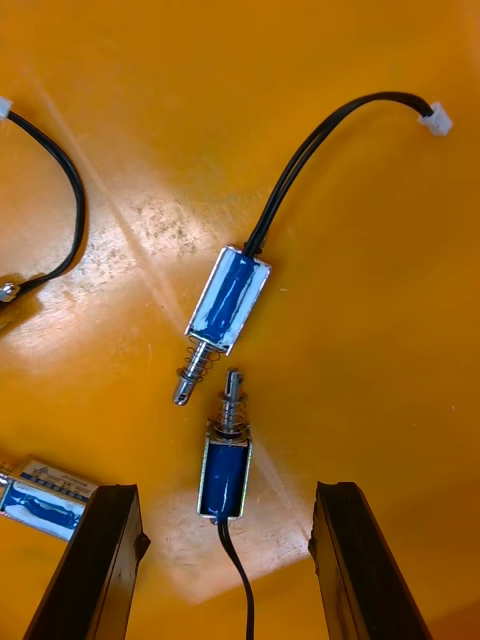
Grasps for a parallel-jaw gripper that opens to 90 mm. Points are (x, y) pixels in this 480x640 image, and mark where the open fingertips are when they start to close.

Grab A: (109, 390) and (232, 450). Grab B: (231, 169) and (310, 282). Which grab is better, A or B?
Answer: B

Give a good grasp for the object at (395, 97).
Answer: [[220, 189], [314, 279]]

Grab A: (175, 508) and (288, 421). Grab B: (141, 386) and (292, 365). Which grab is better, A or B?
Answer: A

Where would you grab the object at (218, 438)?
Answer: [[170, 473], [278, 478]]

